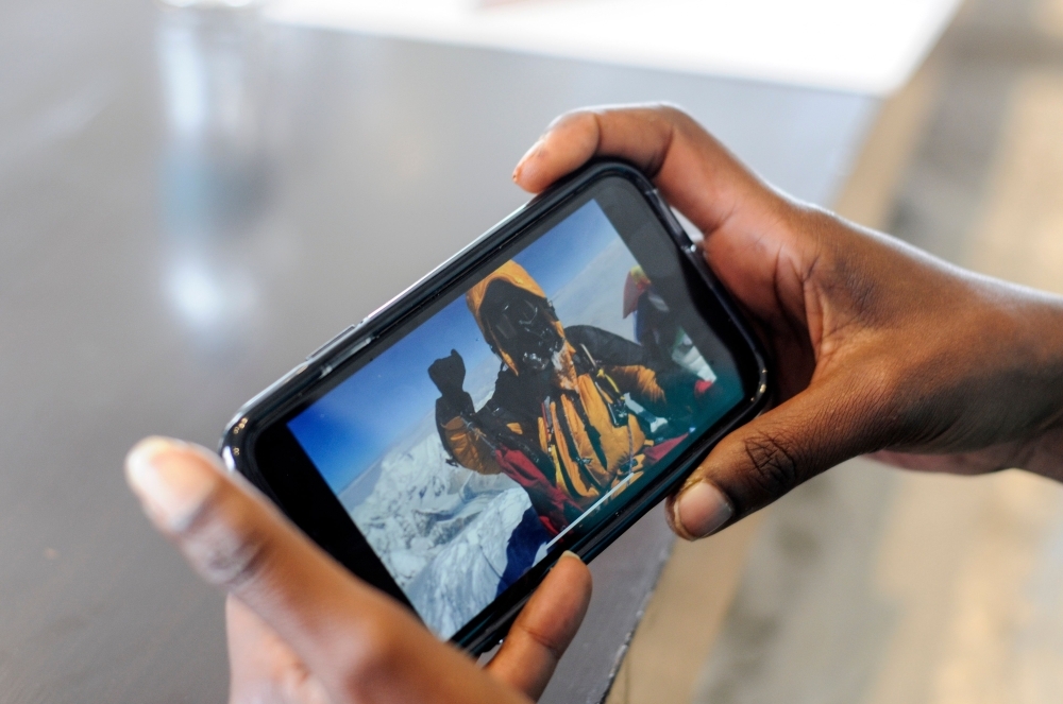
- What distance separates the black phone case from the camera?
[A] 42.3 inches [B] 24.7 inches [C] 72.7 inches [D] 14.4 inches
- D
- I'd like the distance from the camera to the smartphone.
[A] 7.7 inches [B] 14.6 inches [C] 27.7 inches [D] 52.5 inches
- B
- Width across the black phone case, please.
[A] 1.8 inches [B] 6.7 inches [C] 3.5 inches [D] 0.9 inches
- C
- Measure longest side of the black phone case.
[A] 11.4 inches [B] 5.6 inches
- B
